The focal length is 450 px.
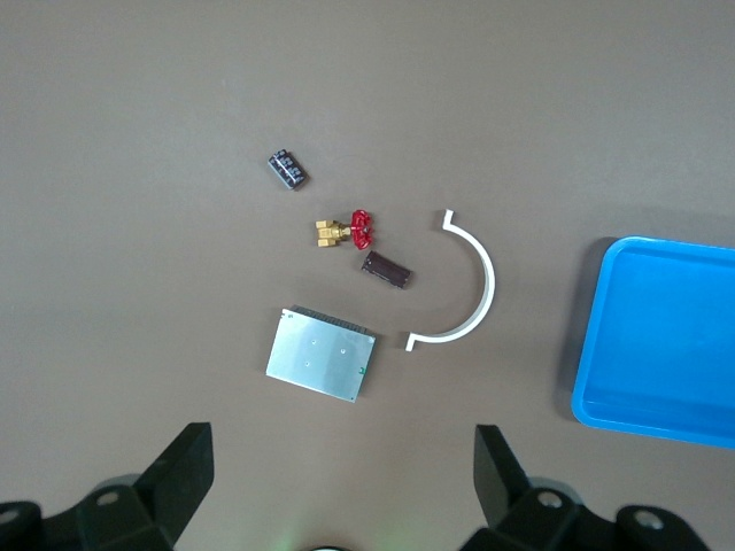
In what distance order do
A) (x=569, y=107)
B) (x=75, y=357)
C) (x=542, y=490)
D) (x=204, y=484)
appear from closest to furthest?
(x=542, y=490), (x=204, y=484), (x=569, y=107), (x=75, y=357)

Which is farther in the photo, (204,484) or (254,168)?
(254,168)

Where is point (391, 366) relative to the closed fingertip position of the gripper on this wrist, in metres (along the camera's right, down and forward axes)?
(0.039, 0.062, 0.474)

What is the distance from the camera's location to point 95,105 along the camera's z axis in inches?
23.81

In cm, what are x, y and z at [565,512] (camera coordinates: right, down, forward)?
(4.4, 5.2, 10.0)

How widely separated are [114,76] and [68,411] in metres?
0.500

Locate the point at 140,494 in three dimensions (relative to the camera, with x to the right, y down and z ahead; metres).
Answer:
(-0.059, 0.055, 0.113)

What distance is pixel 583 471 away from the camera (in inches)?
25.43

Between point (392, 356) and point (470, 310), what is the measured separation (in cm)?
12.8

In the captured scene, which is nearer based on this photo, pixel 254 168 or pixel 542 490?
pixel 542 490

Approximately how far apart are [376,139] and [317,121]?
8.2 cm

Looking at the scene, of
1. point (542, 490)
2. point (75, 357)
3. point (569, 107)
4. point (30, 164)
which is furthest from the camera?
point (75, 357)

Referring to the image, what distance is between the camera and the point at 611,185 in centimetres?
58.2

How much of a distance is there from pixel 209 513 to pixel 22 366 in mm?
364

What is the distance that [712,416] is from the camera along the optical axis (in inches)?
24.38

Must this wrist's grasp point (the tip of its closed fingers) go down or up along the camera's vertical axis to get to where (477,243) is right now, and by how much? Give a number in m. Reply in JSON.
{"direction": "up", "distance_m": 0.110}

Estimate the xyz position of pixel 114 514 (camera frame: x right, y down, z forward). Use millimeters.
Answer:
(-58, 53, 99)

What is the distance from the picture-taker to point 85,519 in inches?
3.85

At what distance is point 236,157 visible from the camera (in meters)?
0.605

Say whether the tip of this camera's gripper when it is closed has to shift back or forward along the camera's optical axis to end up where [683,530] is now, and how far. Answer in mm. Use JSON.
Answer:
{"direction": "back", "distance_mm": 71}

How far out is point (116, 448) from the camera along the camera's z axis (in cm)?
68.4

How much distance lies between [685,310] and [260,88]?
0.646 meters

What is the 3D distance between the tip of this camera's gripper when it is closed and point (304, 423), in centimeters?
52.5

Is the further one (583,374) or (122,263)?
(122,263)

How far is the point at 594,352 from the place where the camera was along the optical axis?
2.023ft

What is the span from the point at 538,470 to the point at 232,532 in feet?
1.576

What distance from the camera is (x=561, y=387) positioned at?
2.062ft
